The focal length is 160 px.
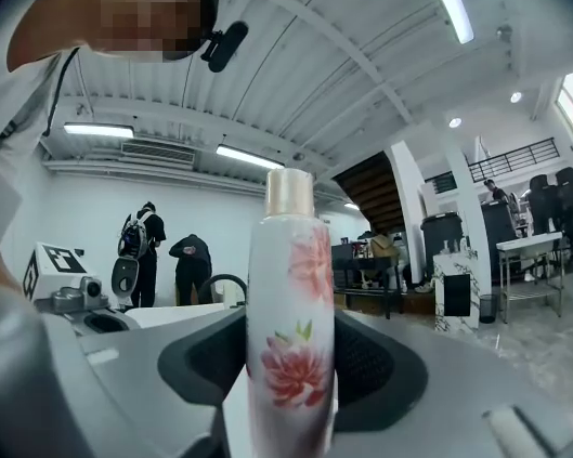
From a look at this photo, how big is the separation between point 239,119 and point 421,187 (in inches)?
149.88

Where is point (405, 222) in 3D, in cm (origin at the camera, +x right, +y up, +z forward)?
(184.1, 10.9, 217.6)

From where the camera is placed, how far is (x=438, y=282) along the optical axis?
124.9cm

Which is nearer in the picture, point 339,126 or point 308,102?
point 308,102

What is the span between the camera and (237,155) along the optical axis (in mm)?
2408

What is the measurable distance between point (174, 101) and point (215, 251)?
8.776 ft

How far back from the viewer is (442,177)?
5.266 meters

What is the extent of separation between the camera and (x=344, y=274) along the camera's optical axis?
269.9 cm

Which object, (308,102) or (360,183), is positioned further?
(360,183)

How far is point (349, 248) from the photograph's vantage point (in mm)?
2873

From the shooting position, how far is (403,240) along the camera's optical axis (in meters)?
2.782

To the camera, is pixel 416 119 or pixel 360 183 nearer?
pixel 416 119

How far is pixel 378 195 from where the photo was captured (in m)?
3.443

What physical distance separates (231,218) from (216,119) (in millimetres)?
2042

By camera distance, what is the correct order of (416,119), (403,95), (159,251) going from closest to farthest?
(403,95), (416,119), (159,251)

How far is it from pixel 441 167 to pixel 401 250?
5.492 meters

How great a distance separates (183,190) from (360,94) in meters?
3.527

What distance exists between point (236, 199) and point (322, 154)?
2129 millimetres

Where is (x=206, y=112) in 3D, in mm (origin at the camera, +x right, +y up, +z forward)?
(-1132, 1635, 1892)

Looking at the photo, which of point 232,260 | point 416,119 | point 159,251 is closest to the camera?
point 416,119

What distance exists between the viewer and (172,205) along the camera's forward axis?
290.3 centimetres

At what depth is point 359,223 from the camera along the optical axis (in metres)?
5.926

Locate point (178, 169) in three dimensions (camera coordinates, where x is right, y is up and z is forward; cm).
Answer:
(-201.9, 111.1, 265.7)
